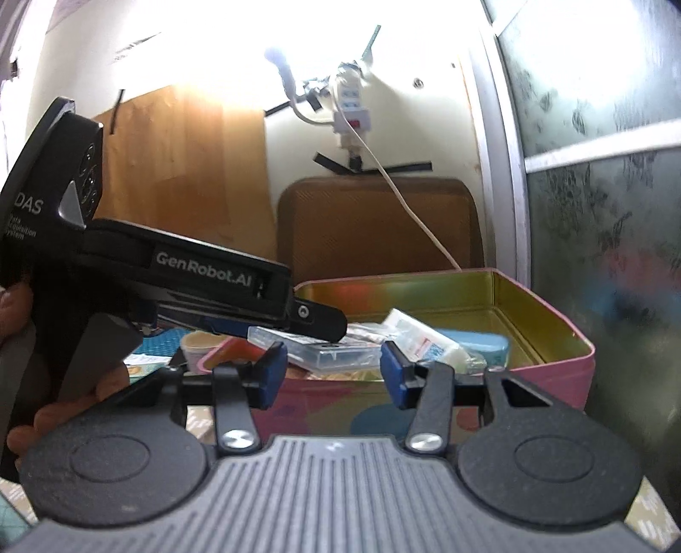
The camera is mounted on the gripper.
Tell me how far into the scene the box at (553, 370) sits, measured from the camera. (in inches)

~6 in

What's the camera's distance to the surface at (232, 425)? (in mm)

~62 mm

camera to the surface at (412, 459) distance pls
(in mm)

~53 mm

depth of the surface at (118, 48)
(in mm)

~553 mm

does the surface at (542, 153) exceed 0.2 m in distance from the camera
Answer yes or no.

yes

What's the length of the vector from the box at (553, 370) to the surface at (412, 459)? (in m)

~0.16 m

